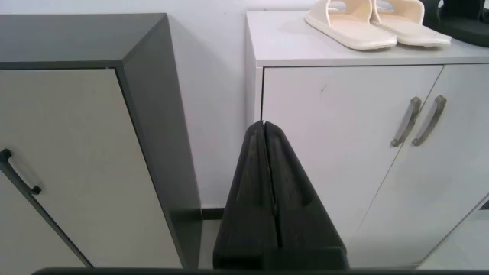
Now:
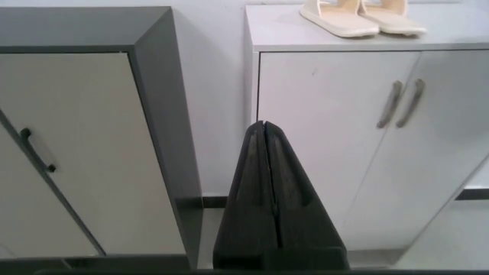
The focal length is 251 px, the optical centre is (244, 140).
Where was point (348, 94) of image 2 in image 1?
[360, 111]
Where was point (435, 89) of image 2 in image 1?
[457, 106]
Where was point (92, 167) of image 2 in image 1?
[81, 188]
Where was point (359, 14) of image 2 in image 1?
[372, 22]
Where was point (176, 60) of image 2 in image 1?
[173, 70]
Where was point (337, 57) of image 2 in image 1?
[349, 72]
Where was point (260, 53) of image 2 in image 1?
[264, 68]
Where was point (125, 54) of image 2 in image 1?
[113, 70]
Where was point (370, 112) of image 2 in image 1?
[384, 130]
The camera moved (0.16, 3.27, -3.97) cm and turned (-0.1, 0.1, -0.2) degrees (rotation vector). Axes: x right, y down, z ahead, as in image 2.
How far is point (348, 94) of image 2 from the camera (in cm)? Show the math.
Same point in image 1: (360, 111)
Lens distortion: small
With the camera's turn undone = (360, 111) rotated by (0.1, -0.1, 0.2) degrees = (360, 111)
Shift in y = 111 − 94 = 17 px
Pixels from centre = 111 − 140 = -29 px
Depth = (focal length × move down − pixels from centre × move ahead) ÷ shift = (251 × 3.27 − (-29) × (-3.97)) ÷ 17 = (820.77 − 115.13) ÷ 17 = 705.64 ÷ 17 = 41.5 cm
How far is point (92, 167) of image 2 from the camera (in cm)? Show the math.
Same point in image 1: (81, 188)
Lens distortion: small
With the camera's turn undone = (81, 188) rotated by (0.1, -0.1, 0.2) degrees = (80, 187)
Shift in y = 187 − 167 = 20 px
Pixels from centre = 187 − 140 = 47 px
Depth = (focal length × move down − pixels from centre × move ahead) ÷ shift = (251 × 3.27 − 47 × (-3.97)) ÷ 20 = (820.77 − (-186.59)) ÷ 20 = 1007.36 ÷ 20 = 50.4 cm
